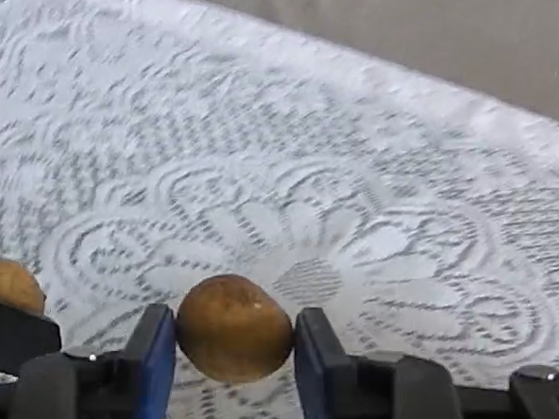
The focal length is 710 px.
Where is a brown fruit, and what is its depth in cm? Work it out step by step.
Pixel: (234, 331)
Edges: (191, 289), (273, 372)
Apparent span = sqrt((273 - 191)^2 + (372 - 289)^2) = 117 px
True span ≈ 2.4 cm
Distance = focal length * true span / apparent span = 710 * 2.4 / 117 = 14.6 cm
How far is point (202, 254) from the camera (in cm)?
35.3
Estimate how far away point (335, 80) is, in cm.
54.6
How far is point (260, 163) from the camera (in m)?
0.432
